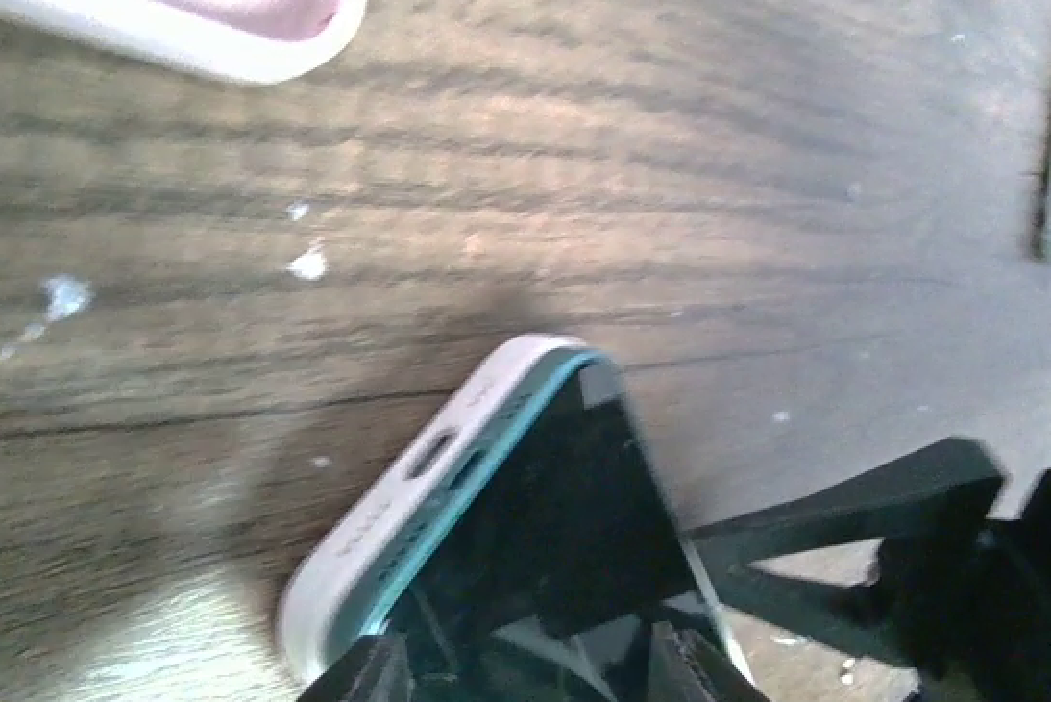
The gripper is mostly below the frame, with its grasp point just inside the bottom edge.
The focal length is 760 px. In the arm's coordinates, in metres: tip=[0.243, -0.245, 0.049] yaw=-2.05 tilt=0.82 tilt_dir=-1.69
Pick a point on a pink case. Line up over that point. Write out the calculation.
Pink case: at (223, 6)
Spot straight below the gripper: (419, 620)
Error right in the image ≈ -0.015 m
Error up in the image ≈ 0.086 m
Image right, in the arm's axes = (cos(yaw), sin(yaw)) = (cos(-2.05), sin(-2.05)) = (-0.461, -0.887)
Image up, in the arm's axes = (-sin(yaw), cos(yaw)) = (0.887, -0.461)
Move = error right × image right + error up × image up = -0.015 × (-0.461, -0.887) + 0.086 × (0.887, -0.461) = (0.083, -0.026) m
Goal = tip + move = (0.243, -0.245) + (0.083, -0.026) = (0.326, -0.271) m
Distance to move = √(0.083² + (-0.026)²) = 0.087 m
Already lined up (within 0.02 m)? 0.087 ≥ 0.02, so no
